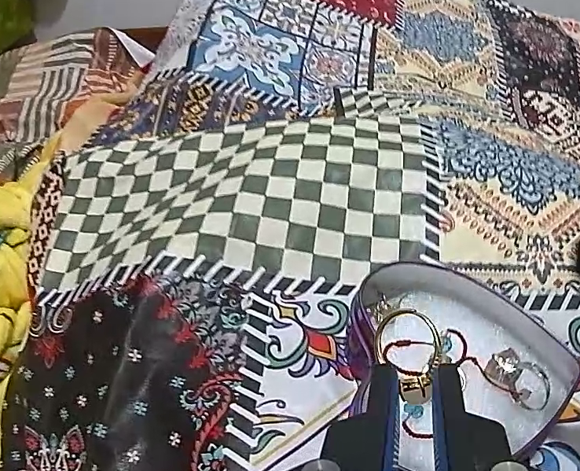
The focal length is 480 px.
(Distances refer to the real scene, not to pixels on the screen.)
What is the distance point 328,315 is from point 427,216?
3.25 inches

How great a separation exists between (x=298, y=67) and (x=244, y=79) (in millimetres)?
92

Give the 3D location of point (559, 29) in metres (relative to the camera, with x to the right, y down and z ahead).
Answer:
(0.426, -0.356, 0.659)

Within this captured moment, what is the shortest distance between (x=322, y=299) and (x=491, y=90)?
456 millimetres

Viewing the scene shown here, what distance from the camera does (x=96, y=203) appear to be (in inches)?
12.14

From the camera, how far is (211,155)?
0.311 m

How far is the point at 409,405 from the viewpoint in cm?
16.7

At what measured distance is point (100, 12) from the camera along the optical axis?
56.76 inches

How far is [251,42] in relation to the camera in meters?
0.517

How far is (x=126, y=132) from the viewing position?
43.6 cm

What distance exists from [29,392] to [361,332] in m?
0.196

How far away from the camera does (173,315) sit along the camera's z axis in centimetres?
22.2

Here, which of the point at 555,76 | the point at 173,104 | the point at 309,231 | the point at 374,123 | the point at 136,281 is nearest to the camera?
the point at 136,281

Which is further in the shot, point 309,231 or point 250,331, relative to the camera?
point 309,231

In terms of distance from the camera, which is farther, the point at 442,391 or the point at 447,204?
the point at 447,204

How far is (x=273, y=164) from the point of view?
27.4 cm

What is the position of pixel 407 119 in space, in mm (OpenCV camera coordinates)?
(79, -81, 323)
